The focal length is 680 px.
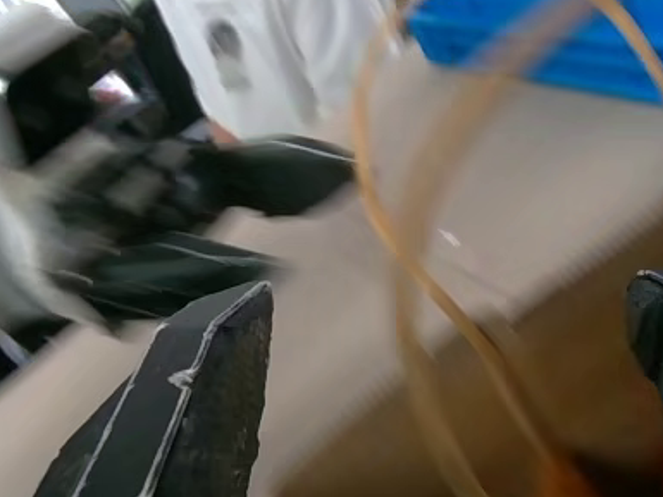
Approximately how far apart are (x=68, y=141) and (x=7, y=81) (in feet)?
0.098

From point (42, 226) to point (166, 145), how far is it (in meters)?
0.050

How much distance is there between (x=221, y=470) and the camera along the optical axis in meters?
0.076

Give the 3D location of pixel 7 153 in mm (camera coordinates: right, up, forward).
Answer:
(-106, 31, 230)

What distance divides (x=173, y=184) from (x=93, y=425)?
17.7cm

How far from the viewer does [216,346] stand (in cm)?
7.9

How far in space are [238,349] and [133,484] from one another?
27 mm

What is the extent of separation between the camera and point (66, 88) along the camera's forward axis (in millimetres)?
231

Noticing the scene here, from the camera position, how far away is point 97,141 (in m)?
0.237

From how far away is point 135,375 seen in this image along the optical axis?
7.5 cm

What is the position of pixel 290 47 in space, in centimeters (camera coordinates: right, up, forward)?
(-5.3, 26.5, 89.0)

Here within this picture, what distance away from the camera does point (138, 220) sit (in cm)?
23.5

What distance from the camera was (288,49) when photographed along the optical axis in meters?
0.895

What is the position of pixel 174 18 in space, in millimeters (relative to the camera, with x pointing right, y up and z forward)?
(-211, 313, 926)

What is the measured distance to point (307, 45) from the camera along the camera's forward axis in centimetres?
87.2

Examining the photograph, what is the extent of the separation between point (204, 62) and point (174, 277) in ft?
2.605

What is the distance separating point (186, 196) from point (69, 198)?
3.8cm

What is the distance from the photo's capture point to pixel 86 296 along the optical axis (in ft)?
0.740
